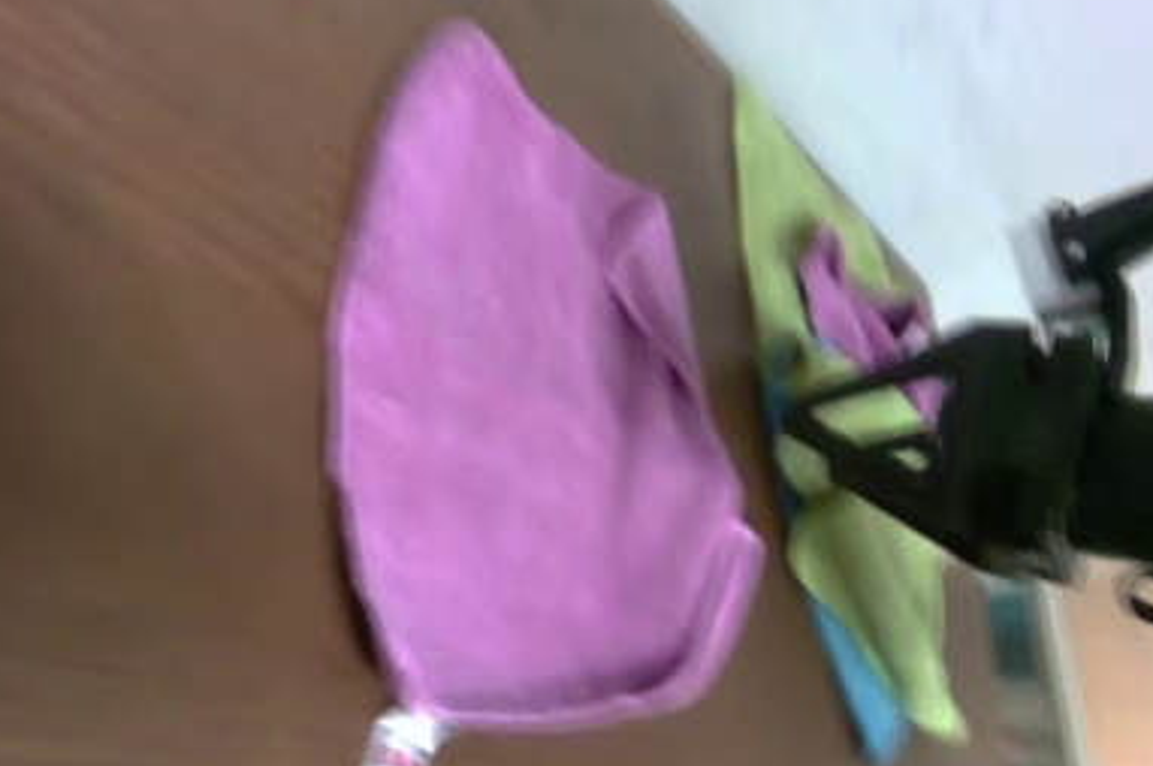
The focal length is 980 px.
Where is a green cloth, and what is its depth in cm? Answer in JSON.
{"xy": [864, 565], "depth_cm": 61.7}
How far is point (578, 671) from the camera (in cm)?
41.9
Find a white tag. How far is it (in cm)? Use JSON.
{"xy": [402, 740], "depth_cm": 33.7}
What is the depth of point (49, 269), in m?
0.271
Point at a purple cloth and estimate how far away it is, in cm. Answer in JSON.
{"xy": [550, 541], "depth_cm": 42.3}
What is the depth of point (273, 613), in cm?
30.6
